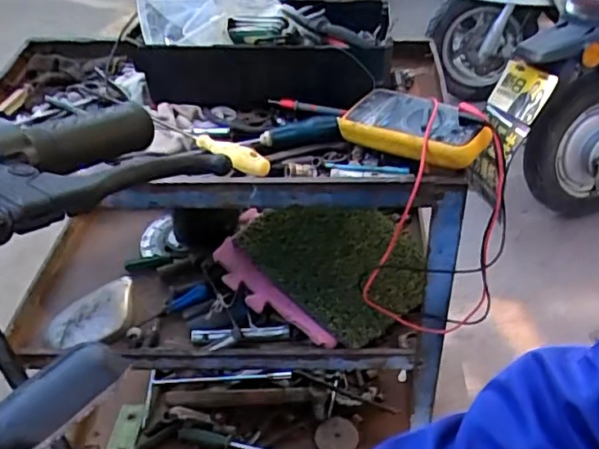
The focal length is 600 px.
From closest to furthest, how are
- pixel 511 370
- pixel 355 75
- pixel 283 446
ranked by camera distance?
pixel 511 370 < pixel 355 75 < pixel 283 446

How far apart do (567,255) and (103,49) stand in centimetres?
117.0

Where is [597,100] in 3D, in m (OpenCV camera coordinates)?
(0.731, -0.306, 1.417)

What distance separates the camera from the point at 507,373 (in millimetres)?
388

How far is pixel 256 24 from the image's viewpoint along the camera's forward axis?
77.4 centimetres

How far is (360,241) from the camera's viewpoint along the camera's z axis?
3.124 feet

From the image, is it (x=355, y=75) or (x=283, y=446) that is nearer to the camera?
(x=355, y=75)

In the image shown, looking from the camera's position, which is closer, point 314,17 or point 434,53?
point 314,17

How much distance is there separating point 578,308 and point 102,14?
6.774 feet

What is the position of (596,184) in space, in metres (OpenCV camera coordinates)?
(0.752, -0.103, 1.456)

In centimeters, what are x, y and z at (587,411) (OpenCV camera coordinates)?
(16.7, 10.9, 33.0)

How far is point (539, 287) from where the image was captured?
144.8 cm

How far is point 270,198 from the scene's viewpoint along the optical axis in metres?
0.674

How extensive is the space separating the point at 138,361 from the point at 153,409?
12.44 inches

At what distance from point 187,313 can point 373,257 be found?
0.301 metres

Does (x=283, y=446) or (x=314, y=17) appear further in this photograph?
(x=283, y=446)

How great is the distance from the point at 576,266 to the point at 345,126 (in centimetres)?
102.1

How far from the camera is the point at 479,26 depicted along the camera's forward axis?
76.86 inches

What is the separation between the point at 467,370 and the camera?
129.8 centimetres

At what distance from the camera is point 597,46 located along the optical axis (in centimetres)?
124.8

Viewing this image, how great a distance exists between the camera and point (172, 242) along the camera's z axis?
108.3 centimetres

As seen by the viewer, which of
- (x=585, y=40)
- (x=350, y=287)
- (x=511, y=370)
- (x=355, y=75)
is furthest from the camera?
(x=585, y=40)

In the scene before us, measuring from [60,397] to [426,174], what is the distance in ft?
1.551
